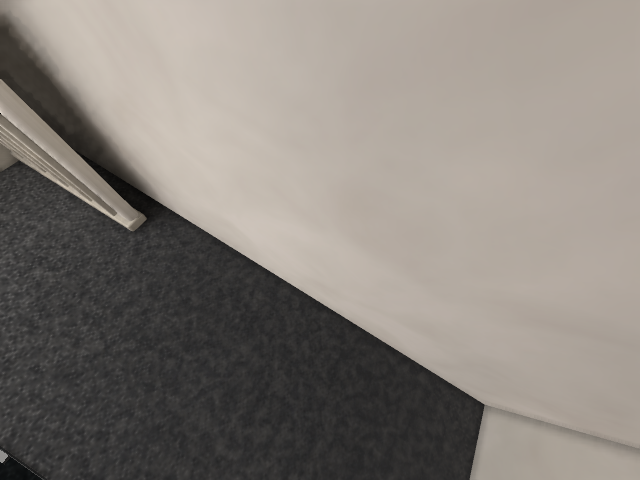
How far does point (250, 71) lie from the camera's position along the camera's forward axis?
0.381 m

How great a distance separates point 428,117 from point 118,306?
1.481 metres

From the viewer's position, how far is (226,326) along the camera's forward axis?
1.234 metres

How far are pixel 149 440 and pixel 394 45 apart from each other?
4.926 feet

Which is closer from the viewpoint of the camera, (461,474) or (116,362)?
(116,362)

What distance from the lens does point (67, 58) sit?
636 millimetres

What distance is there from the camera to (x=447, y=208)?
39.9cm

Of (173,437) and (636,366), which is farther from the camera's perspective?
(173,437)

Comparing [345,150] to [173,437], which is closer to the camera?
[345,150]

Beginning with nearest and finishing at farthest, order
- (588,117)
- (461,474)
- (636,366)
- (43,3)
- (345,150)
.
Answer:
1. (588,117)
2. (345,150)
3. (636,366)
4. (43,3)
5. (461,474)

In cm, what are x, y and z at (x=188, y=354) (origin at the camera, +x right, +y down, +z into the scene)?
(-61.6, 53.6, 116.0)

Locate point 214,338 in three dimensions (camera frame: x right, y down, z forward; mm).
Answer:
(-513, 479, 1204)

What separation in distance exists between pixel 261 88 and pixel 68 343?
4.659 ft

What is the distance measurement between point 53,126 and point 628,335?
7.179 ft

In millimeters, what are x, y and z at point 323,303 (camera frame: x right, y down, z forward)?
(19, 345, 1344)

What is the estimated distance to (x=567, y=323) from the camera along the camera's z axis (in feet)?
1.549

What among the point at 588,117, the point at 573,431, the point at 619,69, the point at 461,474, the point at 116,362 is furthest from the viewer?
the point at 461,474

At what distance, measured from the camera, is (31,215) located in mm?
1268

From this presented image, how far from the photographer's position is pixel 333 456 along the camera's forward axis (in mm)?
1111

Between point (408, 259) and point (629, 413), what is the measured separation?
0.695m

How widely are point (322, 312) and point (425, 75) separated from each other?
1.222 m

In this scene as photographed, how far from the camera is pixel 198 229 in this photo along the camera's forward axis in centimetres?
139.6

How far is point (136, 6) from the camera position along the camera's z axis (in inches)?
15.47
